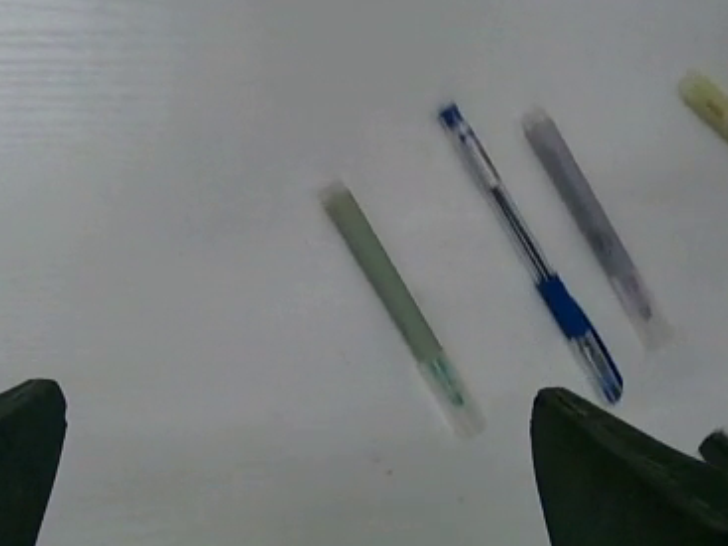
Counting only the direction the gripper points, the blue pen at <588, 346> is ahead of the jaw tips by 12 cm.
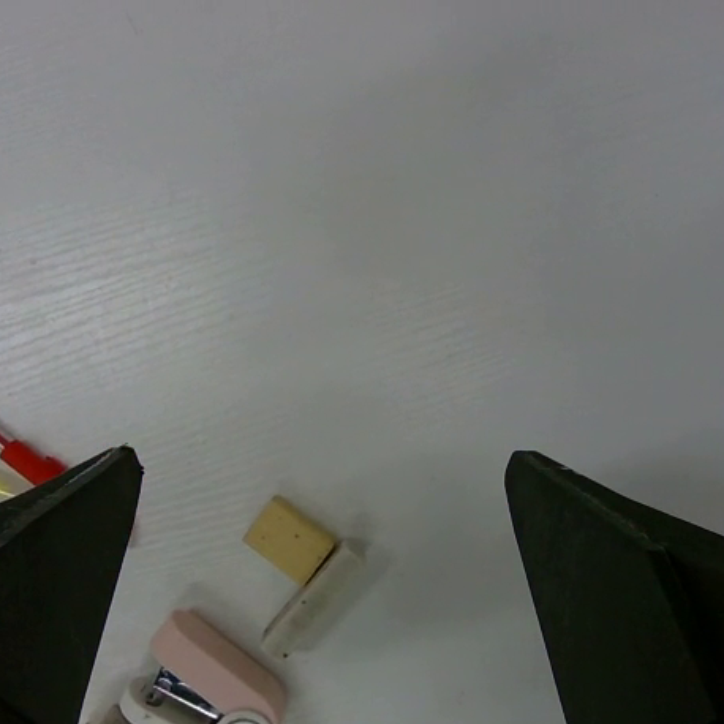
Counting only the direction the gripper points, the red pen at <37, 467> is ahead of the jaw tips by 6 cm.
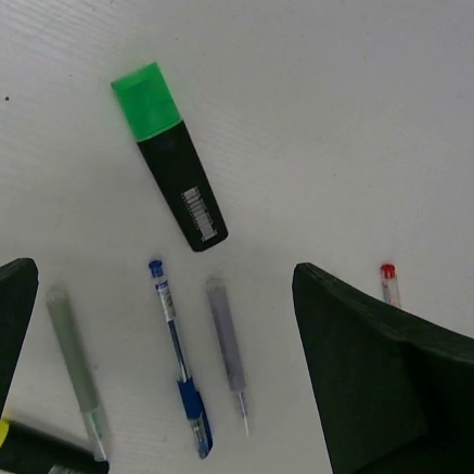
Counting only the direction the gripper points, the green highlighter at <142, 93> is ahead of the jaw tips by 10 cm.
